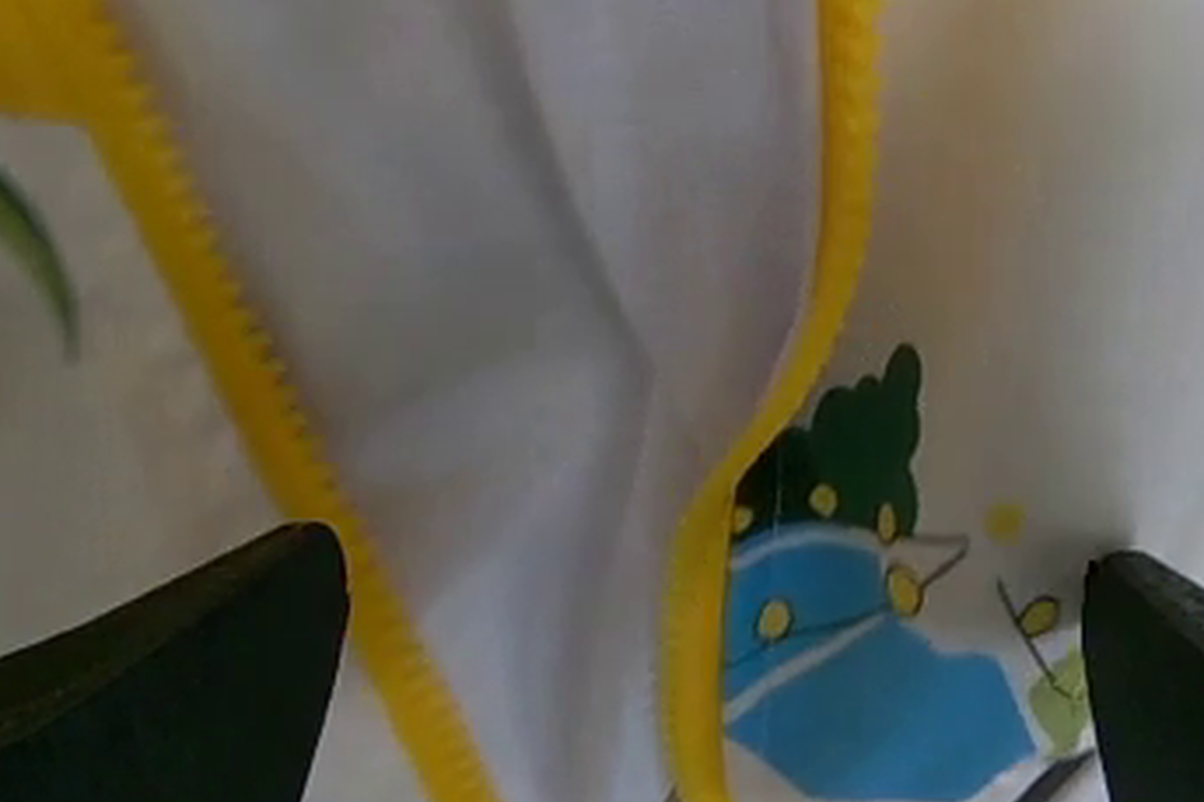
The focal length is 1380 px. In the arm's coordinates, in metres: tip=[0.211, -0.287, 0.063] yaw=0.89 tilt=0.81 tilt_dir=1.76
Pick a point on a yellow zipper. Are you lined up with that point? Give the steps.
Yellow zipper: at (124, 117)
Going straight down, the gripper lands at: (531, 463)
Error right in the image ≈ -0.046 m
Error up in the image ≈ 0.048 m
Image right, in the arm's axes = (cos(yaw), sin(yaw)) = (cos(0.89), sin(0.89)) = (0.629, 0.777)
Image up, in the arm's axes = (-sin(yaw), cos(yaw)) = (-0.777, 0.629)
Move = error right × image right + error up × image up = -0.046 × (0.629, 0.777) + 0.048 × (-0.777, 0.629) = (-0.066, -0.006) m
Goal = tip + move = (0.211, -0.287) + (-0.066, -0.006) = (0.145, -0.293) m
Distance to move = √((-0.066)² + (-0.006)²) = 0.066 m
Lined up (within 0.02 m)? 0.066 ≥ 0.02, so no
